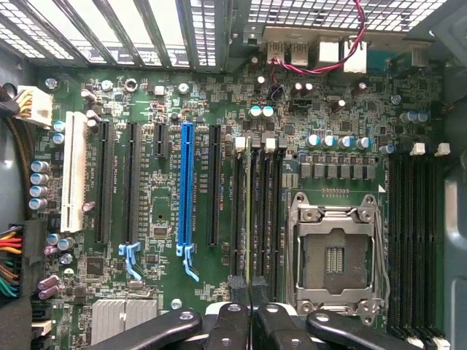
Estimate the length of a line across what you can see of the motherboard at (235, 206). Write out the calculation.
Physical span ~ 29.7 cm
Opposite edges: (37, 209), (423, 204)
Span in the image = sqrt((423 - 37)**2 + (209 - 204)**2) = 386 px
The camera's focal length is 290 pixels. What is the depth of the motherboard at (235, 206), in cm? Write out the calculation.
Distance = focal length * physical span / span in the image = 290 * 29.7 / 386 = 22.3 cm
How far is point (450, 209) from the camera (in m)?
0.23
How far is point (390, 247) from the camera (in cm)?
22.6
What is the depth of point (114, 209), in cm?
21.6
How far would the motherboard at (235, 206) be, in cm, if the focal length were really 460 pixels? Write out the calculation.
Distance = focal length * physical span / span in the image = 460 * 29.7 / 386 = 35.4 cm
